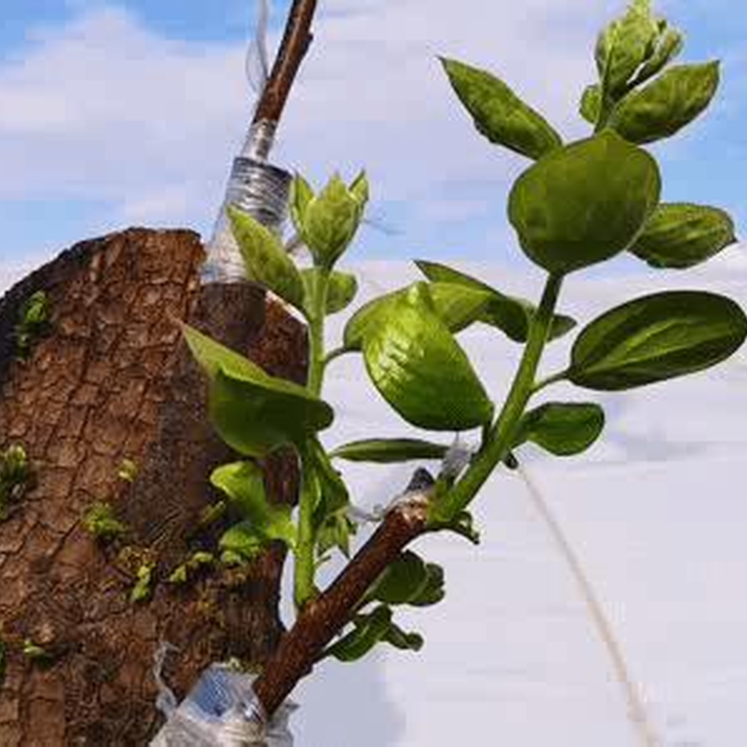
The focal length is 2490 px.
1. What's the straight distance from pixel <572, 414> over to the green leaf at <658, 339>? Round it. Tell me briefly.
0.04 metres or so.
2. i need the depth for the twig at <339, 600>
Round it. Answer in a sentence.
The depth is 0.50 metres.
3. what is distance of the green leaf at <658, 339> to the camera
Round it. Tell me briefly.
Close to 0.49 metres.
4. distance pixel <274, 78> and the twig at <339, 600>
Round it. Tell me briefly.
Somewhere around 0.21 metres.
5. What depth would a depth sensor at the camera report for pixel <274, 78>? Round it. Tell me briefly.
Somewhere near 0.67 metres.
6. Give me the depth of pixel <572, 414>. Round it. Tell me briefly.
0.52 metres.
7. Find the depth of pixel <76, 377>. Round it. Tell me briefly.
Roughly 0.75 metres.
